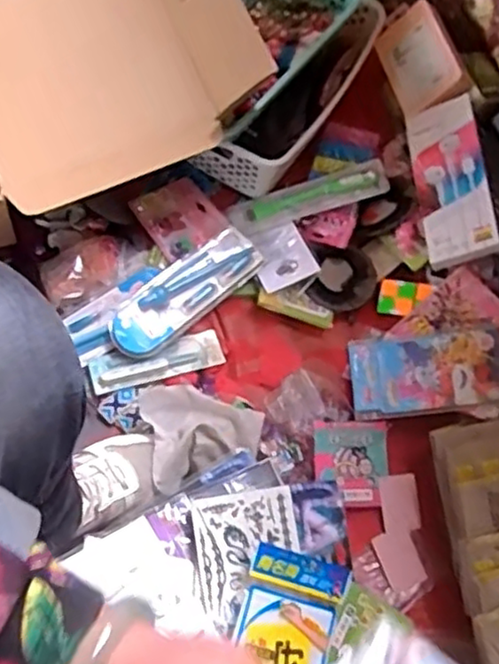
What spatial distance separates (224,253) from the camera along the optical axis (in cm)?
83.8

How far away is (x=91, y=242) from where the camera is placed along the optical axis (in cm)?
83.3

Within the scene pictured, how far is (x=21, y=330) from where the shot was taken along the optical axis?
1.114 feet

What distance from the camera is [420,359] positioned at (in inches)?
32.28

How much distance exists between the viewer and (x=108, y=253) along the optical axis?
85.0cm

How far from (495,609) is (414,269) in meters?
0.41

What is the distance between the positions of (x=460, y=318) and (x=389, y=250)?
123 mm

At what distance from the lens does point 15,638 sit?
0.25 meters

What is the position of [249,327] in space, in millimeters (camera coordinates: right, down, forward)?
(-3, 0, 844)

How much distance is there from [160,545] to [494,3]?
30.32 inches

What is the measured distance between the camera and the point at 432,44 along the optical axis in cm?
91.9

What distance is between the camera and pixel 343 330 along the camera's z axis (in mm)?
856

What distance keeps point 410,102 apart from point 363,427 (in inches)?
16.82

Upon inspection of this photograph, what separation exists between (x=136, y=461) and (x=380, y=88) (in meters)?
0.60

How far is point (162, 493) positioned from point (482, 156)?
0.56 m

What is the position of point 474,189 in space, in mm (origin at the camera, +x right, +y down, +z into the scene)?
(257, -158, 837)

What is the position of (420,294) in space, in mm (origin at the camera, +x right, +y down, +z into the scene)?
(206, -39, 859)

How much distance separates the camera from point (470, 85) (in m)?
0.90
